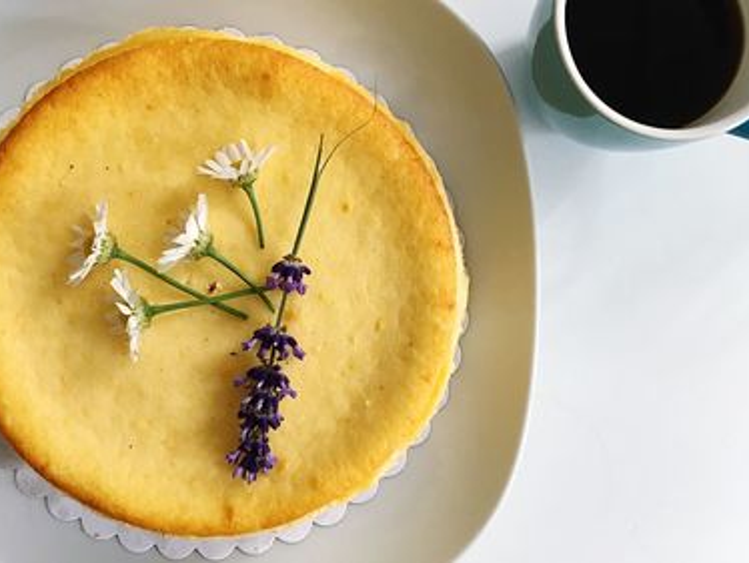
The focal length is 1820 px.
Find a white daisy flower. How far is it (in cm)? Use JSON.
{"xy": [131, 309], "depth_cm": 67.4}
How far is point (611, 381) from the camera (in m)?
0.773
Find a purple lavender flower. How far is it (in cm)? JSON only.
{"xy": [259, 419], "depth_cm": 67.4}
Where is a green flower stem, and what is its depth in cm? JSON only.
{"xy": [177, 283], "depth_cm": 67.9}
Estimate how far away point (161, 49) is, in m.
0.693
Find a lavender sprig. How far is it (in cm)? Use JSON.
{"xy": [275, 345], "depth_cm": 67.3}
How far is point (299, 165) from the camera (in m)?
0.696
